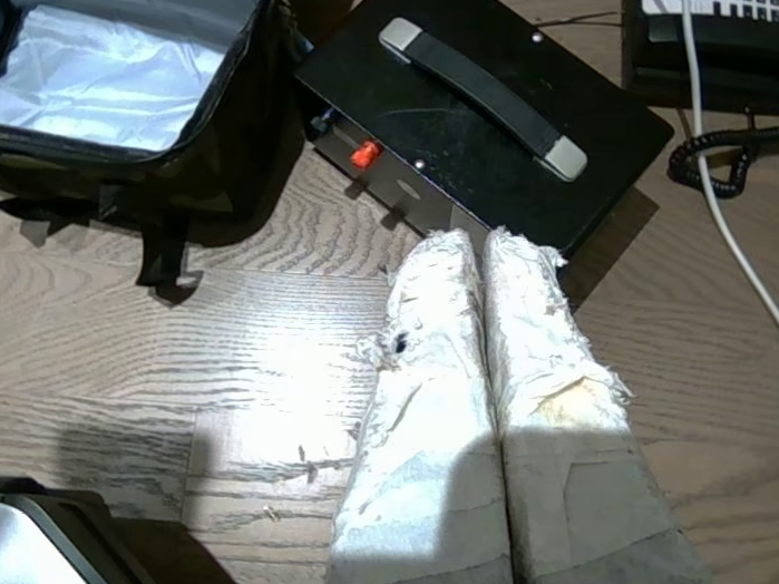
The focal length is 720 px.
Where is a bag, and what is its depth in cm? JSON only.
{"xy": [68, 54], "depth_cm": 74.5}
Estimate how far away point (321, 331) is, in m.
0.683
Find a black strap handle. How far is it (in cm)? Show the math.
Pixel: (419, 48)
Edges: (388, 22), (583, 169)
Size in the image = sqrt((583 - 388)^2 + (169 - 22)^2) = 244 px
Real size: about 20.2 cm
Depth = focal length * real size / size in the image = 720 * 20.2 / 244 = 59.6 cm
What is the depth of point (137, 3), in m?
0.705
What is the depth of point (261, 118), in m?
0.653
